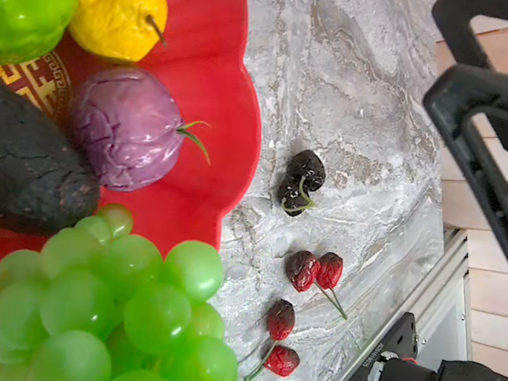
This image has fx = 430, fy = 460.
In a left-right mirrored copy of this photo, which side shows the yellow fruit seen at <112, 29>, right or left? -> right
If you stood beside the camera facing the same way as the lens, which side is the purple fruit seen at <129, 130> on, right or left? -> left
